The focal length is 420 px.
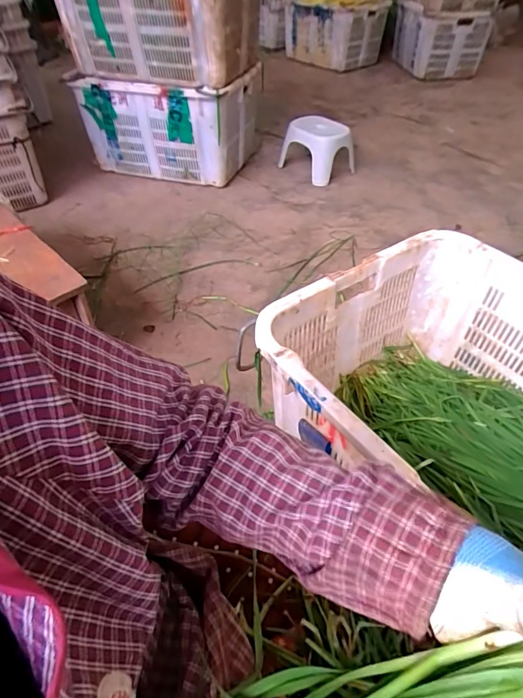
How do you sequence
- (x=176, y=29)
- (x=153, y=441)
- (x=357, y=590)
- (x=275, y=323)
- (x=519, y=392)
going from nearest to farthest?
(x=357, y=590), (x=153, y=441), (x=275, y=323), (x=519, y=392), (x=176, y=29)

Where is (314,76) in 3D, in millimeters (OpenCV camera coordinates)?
(280, -1449, 2223)

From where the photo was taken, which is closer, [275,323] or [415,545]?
[415,545]

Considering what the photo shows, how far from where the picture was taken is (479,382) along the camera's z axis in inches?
32.65

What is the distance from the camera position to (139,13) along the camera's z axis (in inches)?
44.94

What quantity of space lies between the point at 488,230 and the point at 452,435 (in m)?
1.040

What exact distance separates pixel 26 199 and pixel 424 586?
5.304ft

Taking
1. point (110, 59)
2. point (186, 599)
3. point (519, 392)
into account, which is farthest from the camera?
point (110, 59)

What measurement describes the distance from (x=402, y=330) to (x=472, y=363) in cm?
15.4

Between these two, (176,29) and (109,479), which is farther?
(176,29)

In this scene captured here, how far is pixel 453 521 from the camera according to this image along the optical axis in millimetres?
233

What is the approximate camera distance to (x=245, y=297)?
1.229 m

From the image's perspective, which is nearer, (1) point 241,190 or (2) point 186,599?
(2) point 186,599

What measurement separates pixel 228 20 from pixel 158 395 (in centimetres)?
121.0

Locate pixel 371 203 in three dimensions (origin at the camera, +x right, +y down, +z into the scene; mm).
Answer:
(410, -544, 1560)

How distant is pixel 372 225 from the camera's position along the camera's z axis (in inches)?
58.18

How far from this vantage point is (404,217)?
1524 millimetres

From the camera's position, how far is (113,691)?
228 mm

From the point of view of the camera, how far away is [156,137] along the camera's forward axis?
1475 mm

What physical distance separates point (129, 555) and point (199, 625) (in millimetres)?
138

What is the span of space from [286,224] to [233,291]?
1.282 feet

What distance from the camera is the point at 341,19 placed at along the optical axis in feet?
7.558

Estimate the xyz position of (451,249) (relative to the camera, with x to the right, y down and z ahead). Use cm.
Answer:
(35.4, -18.4, 77.7)
